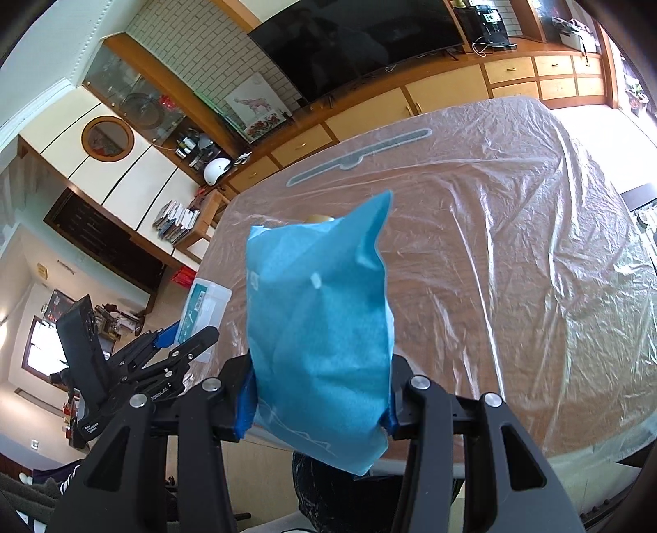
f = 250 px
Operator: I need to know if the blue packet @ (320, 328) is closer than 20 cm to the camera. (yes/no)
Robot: Yes.
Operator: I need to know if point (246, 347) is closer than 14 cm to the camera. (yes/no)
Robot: No.
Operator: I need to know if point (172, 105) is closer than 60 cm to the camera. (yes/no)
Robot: No.
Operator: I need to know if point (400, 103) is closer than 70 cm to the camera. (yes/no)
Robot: No.
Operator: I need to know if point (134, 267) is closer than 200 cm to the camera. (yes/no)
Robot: No.
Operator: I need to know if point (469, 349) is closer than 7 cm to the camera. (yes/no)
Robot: No.
